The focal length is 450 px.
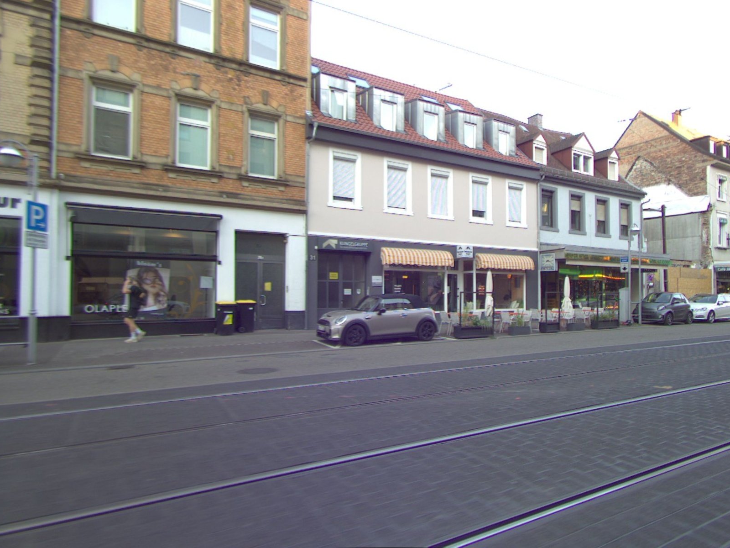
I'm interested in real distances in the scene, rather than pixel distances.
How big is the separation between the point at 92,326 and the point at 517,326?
13664mm

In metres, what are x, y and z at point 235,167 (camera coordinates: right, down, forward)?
(-4.39, -3.47, 15.66)

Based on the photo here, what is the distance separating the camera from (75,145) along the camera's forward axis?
13.7 m

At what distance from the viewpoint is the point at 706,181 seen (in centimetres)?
3085

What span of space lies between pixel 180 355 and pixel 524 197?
697 inches

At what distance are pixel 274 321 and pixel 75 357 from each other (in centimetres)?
704

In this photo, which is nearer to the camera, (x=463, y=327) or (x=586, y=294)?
(x=463, y=327)

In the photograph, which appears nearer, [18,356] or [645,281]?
[18,356]

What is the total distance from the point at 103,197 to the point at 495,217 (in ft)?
52.1

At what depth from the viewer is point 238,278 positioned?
1610 centimetres

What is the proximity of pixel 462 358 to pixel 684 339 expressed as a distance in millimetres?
7213

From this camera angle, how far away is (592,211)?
2471 centimetres

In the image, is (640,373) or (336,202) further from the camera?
(336,202)

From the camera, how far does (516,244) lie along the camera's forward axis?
21778 millimetres

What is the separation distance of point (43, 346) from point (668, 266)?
1277 inches

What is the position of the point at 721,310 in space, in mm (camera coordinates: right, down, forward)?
(18993, 1860, 22760)

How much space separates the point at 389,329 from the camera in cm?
1362

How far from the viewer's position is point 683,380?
657 centimetres

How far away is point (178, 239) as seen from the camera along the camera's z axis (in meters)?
18.2

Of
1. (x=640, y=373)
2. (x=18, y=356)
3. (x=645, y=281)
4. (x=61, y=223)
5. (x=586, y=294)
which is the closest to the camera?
(x=640, y=373)

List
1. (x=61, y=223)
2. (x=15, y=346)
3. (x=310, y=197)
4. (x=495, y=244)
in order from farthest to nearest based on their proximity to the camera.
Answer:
(x=495, y=244)
(x=310, y=197)
(x=61, y=223)
(x=15, y=346)

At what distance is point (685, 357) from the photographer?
28.2ft

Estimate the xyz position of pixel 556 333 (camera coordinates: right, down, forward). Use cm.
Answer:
(641, 191, 1457)
